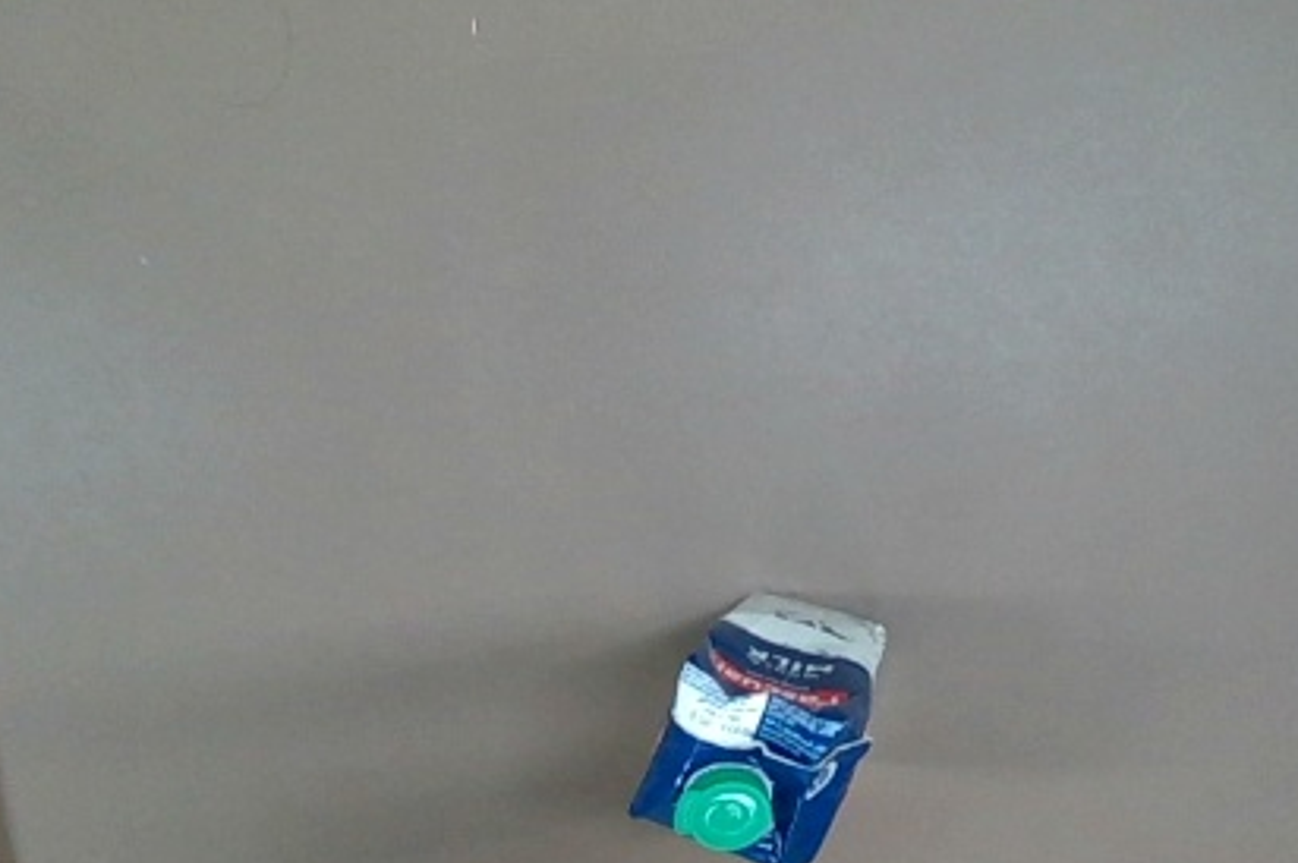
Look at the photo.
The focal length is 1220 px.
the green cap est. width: 3 centimeters
